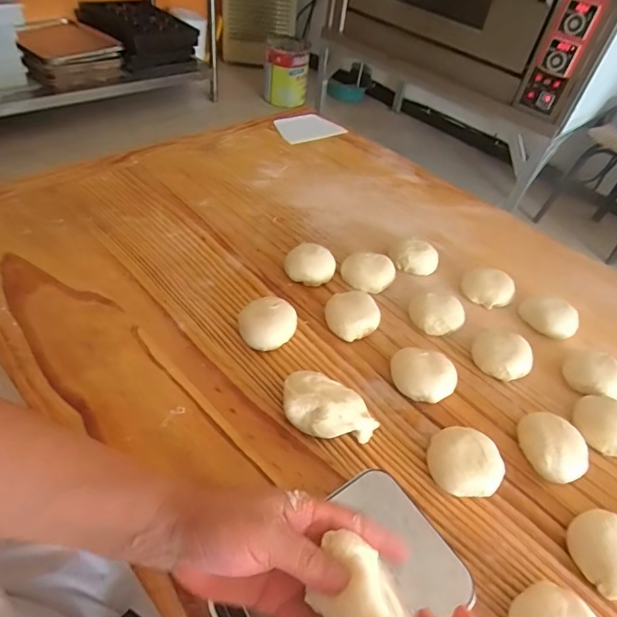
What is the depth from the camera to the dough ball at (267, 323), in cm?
51.6
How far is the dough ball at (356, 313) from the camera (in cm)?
54.4
